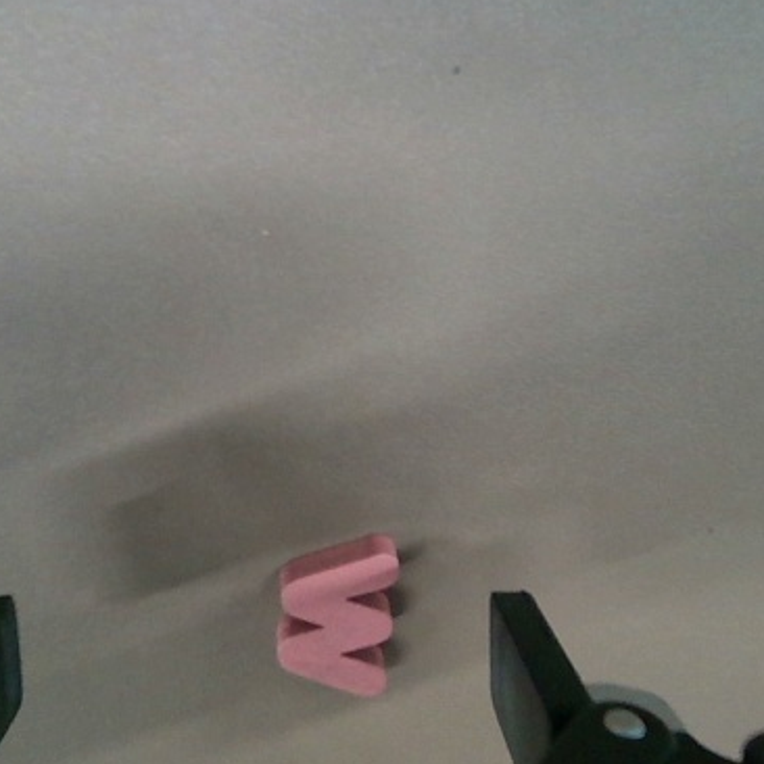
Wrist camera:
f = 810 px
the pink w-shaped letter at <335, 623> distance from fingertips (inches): 0.7
